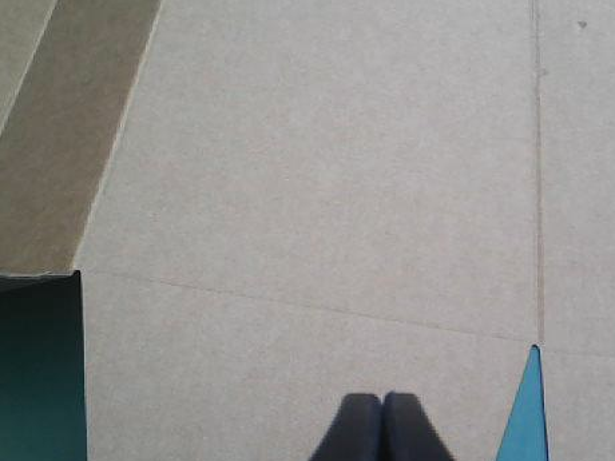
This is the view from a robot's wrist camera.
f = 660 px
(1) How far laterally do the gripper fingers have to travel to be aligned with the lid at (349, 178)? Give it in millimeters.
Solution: About 13 millimeters left, I think.
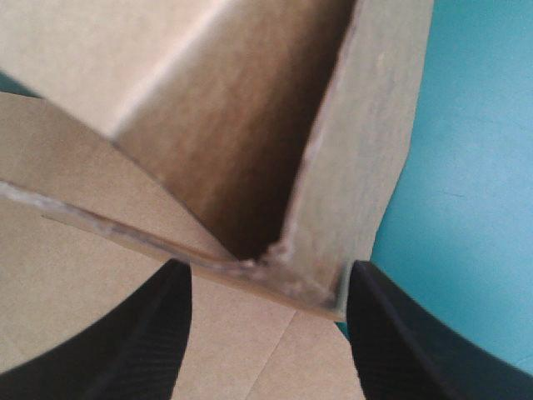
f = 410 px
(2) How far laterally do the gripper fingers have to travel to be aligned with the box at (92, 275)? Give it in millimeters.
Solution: About 131 millimeters left, I think.
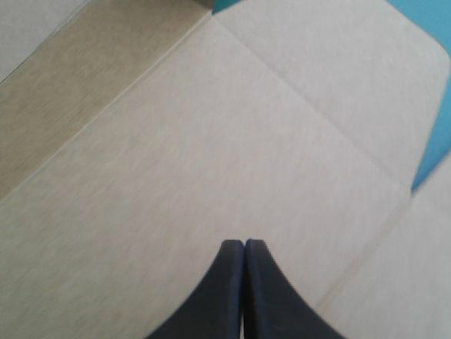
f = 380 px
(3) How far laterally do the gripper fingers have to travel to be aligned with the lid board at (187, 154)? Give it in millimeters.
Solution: About 40 millimeters left, I think.
